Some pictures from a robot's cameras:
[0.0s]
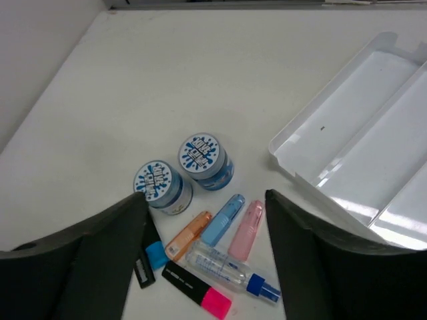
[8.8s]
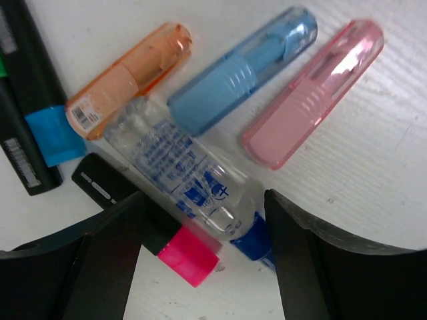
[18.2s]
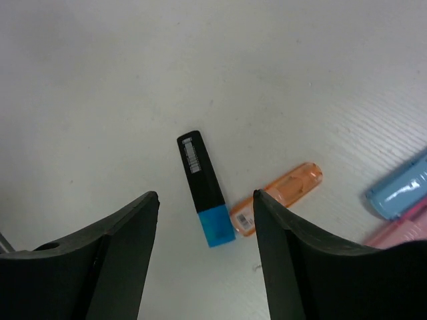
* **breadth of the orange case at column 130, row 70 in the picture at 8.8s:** 2 centimeters
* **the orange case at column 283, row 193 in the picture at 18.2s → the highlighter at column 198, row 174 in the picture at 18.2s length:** 7 centimeters
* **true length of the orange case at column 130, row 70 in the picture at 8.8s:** 8 centimeters
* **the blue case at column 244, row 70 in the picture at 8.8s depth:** 13 centimeters
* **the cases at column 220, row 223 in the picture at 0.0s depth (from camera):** 37 centimeters
